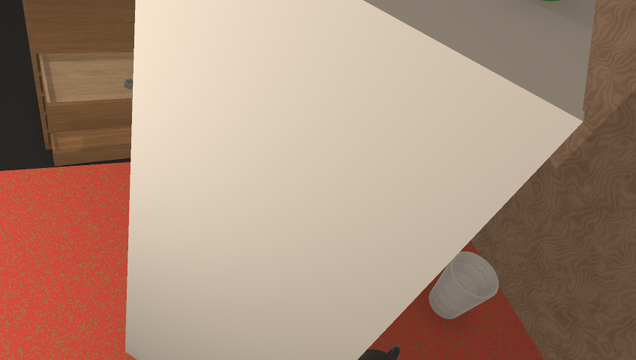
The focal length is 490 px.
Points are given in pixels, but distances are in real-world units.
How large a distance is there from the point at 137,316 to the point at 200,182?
26.6 centimetres

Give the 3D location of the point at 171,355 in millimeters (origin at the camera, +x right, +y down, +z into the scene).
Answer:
(-164, 197, 545)

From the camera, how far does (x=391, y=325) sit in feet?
2.45

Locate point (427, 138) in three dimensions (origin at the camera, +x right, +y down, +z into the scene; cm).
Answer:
(5.2, -2.0, 22.9)

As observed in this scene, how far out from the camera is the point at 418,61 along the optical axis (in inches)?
8.21

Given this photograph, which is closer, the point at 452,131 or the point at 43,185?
the point at 452,131

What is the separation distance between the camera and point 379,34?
20.9cm

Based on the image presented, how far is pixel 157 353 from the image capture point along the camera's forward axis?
1.841 feet

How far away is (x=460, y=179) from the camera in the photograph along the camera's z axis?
23.5cm

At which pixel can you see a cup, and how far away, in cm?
(470, 278), 78.4 cm

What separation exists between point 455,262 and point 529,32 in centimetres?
58.0

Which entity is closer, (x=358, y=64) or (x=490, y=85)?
(x=490, y=85)

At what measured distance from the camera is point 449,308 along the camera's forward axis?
2.479ft

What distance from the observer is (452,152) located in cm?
22.8

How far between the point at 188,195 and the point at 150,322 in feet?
0.78

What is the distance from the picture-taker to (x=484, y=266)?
762 mm

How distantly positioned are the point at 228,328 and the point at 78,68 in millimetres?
1424
